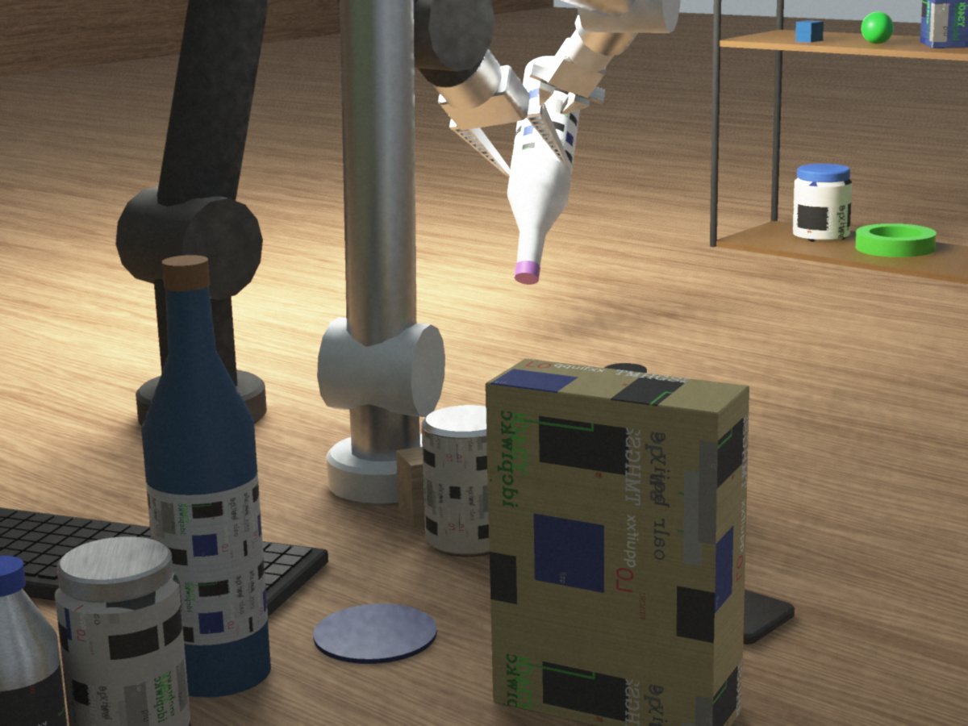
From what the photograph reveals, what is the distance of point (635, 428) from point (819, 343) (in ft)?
3.17

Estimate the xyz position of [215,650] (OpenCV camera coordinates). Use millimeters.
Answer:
(-184, 197, 1118)

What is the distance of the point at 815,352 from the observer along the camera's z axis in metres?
1.88

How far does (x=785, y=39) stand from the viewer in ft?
7.61

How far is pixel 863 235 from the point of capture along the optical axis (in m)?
2.31

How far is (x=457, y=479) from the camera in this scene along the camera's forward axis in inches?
52.08

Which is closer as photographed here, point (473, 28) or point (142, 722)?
point (142, 722)

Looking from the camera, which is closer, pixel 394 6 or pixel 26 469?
pixel 394 6

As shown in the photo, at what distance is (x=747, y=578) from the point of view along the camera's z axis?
4.240 feet

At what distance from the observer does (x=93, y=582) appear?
0.96 metres

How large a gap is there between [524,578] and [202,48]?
761mm

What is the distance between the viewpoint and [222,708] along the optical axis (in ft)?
3.65

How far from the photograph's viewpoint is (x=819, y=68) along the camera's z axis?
442.6 cm

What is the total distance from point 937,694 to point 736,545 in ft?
0.64

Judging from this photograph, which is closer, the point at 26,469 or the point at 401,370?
the point at 401,370

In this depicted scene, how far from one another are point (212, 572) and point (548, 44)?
4271 mm

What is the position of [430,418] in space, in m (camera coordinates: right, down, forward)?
(-0.044, 0.046, 1.348)
